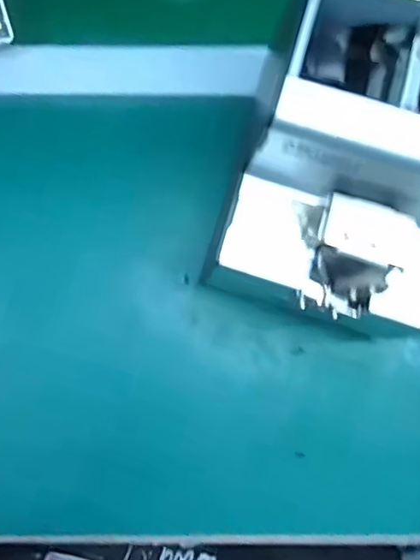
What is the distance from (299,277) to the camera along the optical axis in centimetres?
31.0

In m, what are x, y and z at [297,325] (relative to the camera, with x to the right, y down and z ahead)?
(0.056, 0.027, 0.385)

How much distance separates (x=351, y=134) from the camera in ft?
0.84

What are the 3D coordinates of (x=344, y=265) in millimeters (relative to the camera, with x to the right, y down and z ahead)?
(67, -11, 297)

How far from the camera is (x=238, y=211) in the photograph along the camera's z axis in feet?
1.00

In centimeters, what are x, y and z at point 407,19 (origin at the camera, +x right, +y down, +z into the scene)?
(10.0, -13.7, 28.7)

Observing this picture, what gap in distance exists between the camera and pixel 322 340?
0.39 meters

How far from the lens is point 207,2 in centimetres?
47.4

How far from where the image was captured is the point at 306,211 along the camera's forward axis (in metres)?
0.31

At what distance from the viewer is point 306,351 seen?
0.38 m

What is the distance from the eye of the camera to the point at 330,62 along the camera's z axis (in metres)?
0.35

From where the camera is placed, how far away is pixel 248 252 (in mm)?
307
